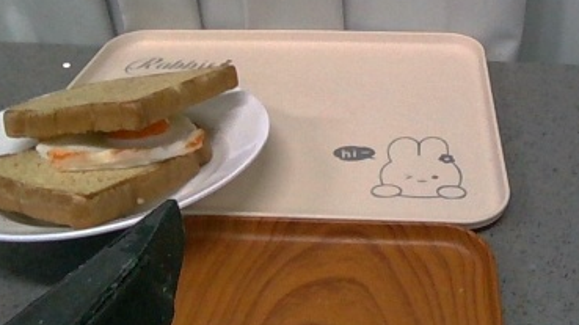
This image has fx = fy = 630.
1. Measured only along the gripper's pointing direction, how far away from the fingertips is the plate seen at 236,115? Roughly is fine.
roughly 34 cm
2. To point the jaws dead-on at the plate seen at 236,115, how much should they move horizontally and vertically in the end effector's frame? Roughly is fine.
12 cm to the left, 21 cm down
